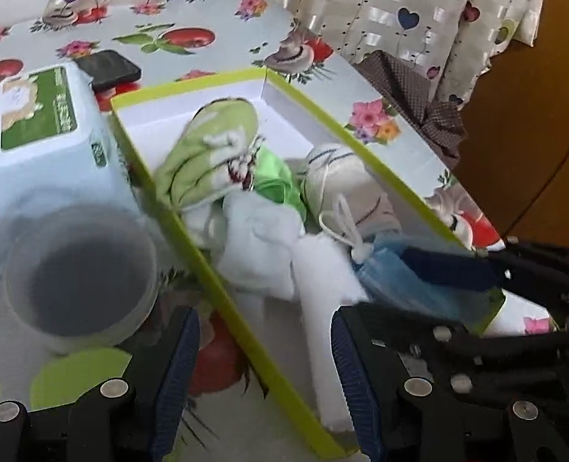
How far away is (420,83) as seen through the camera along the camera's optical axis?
63.7cm

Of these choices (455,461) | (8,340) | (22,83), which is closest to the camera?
(455,461)

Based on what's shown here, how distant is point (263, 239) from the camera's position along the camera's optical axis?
18.8 cm

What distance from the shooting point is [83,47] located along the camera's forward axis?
1.203 feet

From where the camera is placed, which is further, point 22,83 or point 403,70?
point 403,70

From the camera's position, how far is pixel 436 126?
59.2cm

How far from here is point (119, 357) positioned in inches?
4.69

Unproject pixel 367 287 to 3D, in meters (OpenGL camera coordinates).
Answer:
(0.044, -0.030, -0.196)

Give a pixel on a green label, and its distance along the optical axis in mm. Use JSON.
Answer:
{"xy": [43, 112], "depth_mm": 180}

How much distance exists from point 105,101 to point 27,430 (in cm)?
31.4

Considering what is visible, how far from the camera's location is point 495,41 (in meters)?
0.69

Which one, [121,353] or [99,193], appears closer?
[121,353]

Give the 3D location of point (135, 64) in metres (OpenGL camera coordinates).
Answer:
(-0.161, 0.182, -0.357)

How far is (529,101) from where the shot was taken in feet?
2.45

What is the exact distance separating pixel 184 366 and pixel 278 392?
0.295 ft

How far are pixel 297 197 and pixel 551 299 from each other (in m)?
0.15

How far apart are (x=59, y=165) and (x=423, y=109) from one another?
23.58 inches

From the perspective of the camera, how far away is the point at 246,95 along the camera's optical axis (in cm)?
33.3
